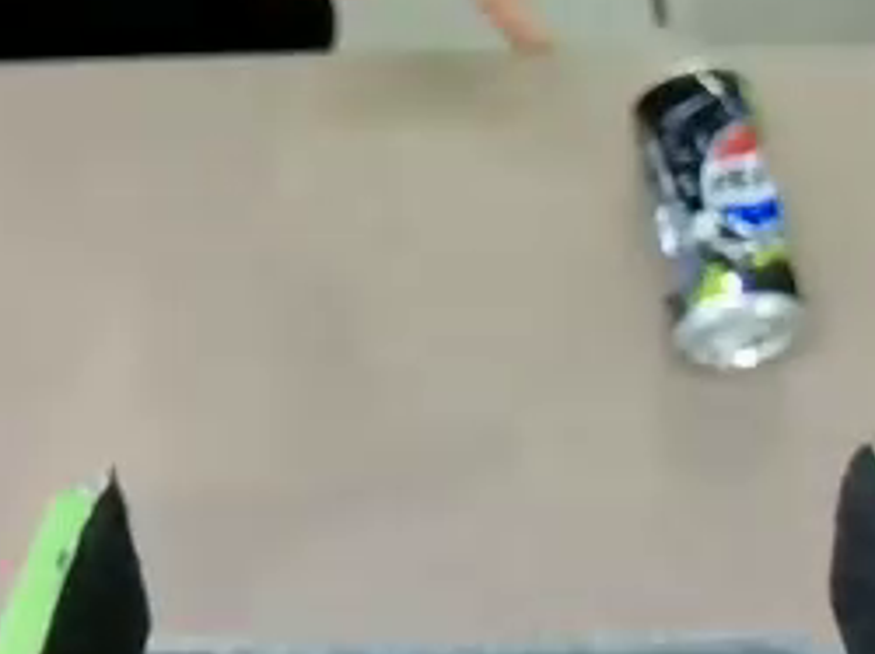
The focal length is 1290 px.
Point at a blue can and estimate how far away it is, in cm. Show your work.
Position in the image: (719, 218)
Endpoints: (689, 71), (749, 369)
Apparent size = √((749 − 689)² + (369 − 71)²) = 304 px
True size ≈ 12.1 cm
Distance = focal length × true size / apparent size = 1290 × 12.1 / 304 = 51.3 cm
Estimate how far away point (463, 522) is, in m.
0.480
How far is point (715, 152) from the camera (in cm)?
49.3
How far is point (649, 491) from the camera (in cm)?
47.6
